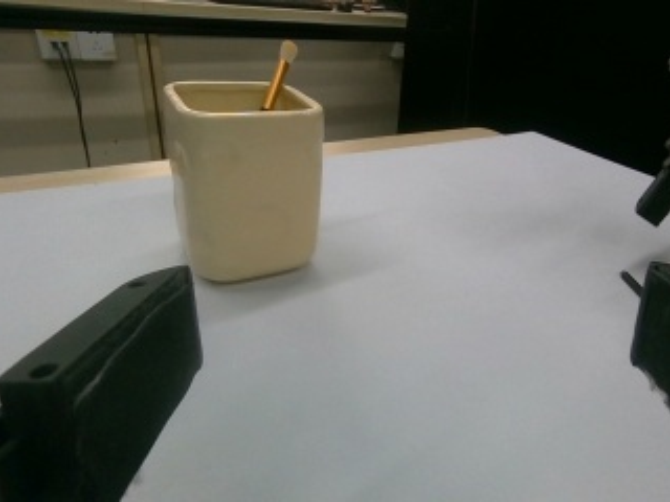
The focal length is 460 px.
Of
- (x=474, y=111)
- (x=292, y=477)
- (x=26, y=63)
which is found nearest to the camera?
(x=292, y=477)

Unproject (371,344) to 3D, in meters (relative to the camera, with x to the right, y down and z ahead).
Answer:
(0.021, 0.053, 0.258)

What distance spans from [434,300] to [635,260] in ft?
0.649

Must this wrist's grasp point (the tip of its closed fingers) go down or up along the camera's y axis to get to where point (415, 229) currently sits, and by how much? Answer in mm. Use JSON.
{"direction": "up", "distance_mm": 26}

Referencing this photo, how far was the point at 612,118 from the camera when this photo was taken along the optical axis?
1101mm

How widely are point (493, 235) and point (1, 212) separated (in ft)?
1.276

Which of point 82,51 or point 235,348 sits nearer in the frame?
point 235,348

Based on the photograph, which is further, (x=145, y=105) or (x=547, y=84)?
(x=145, y=105)

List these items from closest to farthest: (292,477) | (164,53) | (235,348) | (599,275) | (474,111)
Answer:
(292,477)
(235,348)
(599,275)
(164,53)
(474,111)

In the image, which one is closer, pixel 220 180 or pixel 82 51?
pixel 220 180

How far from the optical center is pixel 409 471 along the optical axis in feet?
0.626

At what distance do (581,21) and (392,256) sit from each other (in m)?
1.141

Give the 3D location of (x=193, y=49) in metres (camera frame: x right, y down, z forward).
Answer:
(-0.434, -0.625, 1.439)

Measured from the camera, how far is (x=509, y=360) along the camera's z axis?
25.1 cm

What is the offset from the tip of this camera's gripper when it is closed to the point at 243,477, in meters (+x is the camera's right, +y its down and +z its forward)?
(-0.055, 0.085, 0.074)

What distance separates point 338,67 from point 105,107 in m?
0.813

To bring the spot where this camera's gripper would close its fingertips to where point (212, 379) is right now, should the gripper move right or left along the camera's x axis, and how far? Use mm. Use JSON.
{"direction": "left", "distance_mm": 79}

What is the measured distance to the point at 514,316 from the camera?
0.286 meters

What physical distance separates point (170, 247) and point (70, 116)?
4.041 feet

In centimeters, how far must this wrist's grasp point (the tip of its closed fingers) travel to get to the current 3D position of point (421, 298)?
19.2

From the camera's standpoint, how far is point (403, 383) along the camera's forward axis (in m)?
0.233

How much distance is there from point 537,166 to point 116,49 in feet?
4.091

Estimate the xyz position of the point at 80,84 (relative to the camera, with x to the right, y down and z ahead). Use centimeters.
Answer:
(-70.1, -46.1, 131.2)

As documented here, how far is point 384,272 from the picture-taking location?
0.323 metres

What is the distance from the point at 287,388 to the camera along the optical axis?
0.748ft

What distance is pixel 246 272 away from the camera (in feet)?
0.962

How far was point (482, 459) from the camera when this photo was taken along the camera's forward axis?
0.646 feet
